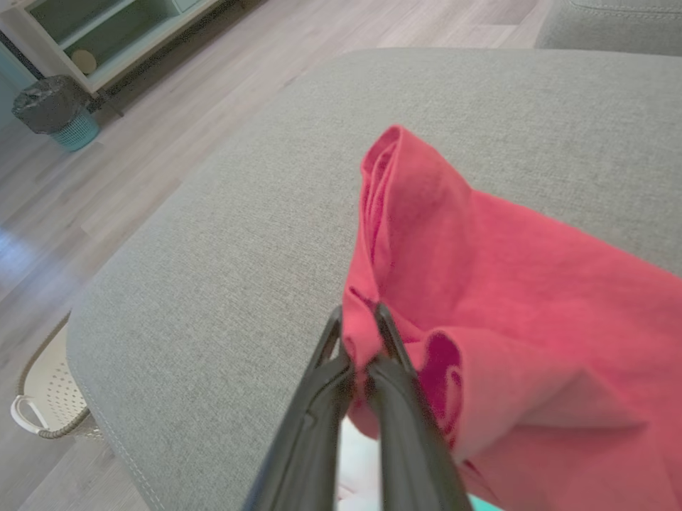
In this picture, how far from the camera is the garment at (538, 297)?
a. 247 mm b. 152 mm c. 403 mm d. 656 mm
b
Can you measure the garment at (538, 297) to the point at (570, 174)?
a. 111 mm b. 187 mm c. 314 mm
a
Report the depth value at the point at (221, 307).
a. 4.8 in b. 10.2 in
b
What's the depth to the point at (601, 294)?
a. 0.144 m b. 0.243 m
a
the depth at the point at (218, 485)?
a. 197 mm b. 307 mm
a
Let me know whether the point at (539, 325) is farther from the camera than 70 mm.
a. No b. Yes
b
